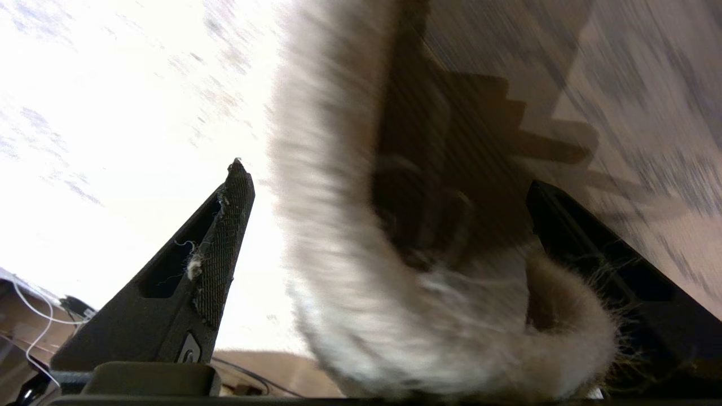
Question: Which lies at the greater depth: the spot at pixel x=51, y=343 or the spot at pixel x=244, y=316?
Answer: The spot at pixel x=51, y=343

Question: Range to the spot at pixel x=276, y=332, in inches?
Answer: 25.2 inches

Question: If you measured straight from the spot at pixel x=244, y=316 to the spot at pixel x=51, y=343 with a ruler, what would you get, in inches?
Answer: 38.8 inches

